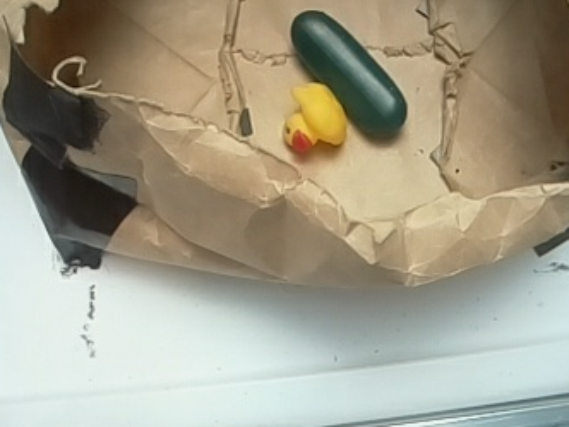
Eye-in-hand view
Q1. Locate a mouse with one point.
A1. no mouse in this image

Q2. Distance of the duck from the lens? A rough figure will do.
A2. 11 inches

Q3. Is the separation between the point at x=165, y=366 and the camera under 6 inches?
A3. no

